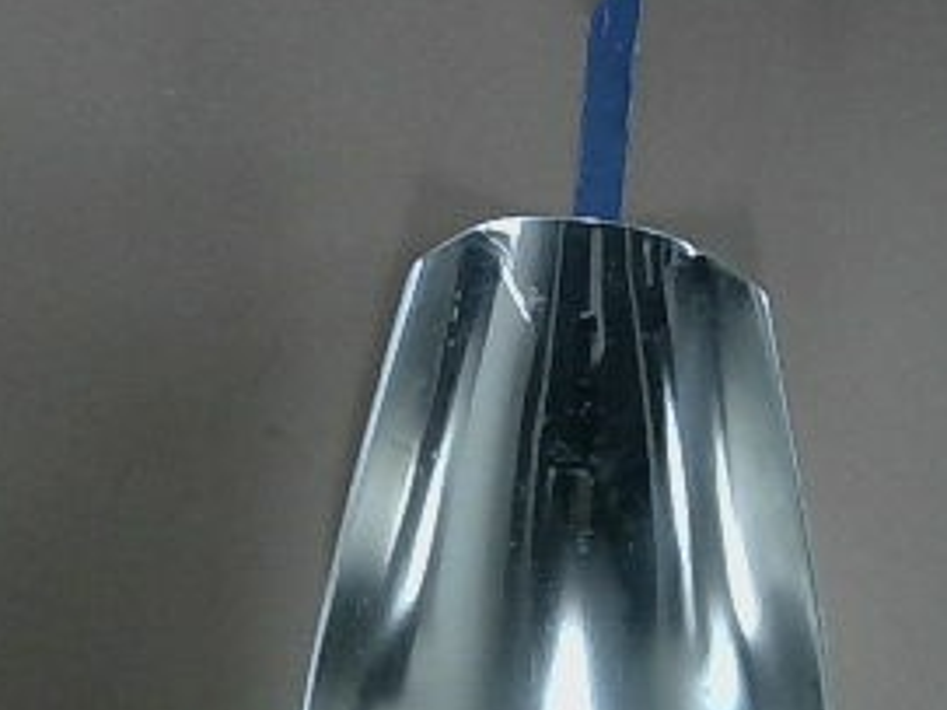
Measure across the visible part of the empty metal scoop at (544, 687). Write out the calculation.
True size: about 9.8 cm
Opposite edges: (312, 687), (819, 687)
Size in pixels = 819 - 312 = 507 px
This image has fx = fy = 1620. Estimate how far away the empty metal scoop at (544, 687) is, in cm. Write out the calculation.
Distance = focal length * true size / size in pixels = 1620 * 9.8 / 507 = 31.3 cm
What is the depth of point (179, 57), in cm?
33.1
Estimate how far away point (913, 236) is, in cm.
33.5
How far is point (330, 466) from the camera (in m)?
0.33
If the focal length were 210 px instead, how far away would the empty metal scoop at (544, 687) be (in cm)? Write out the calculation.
Distance = focal length * true size / size in pixels = 210 * 9.8 / 507 = 4.1 cm
